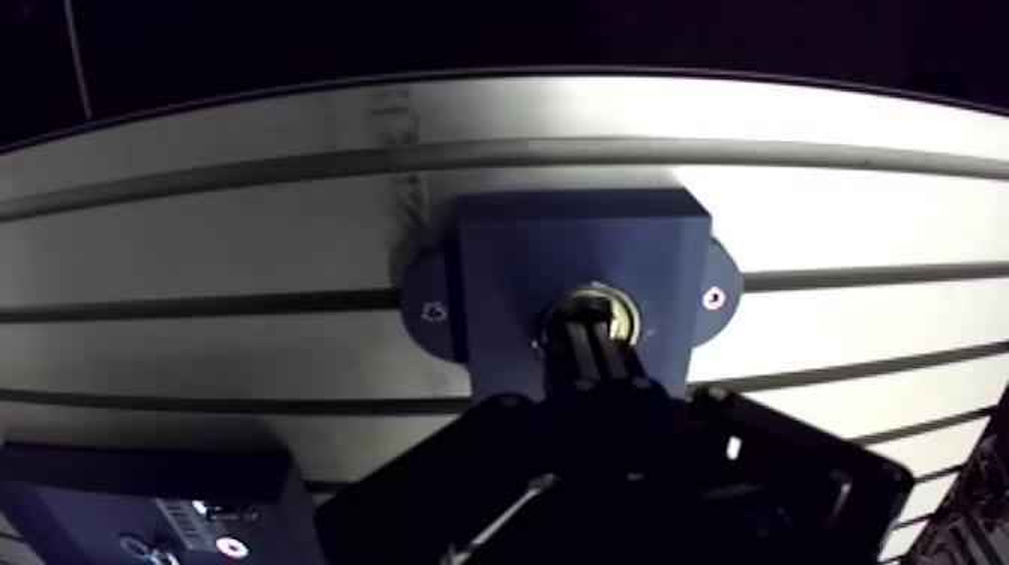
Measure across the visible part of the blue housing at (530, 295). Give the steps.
True size ≈ 11.8 cm
Endpoints: (401, 302), (741, 284)
Size in pixels = √((741 - 401)² + (302 - 284)²) = 340 px
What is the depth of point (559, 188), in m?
0.180
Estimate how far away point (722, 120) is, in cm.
16.8
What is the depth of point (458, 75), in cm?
16.4
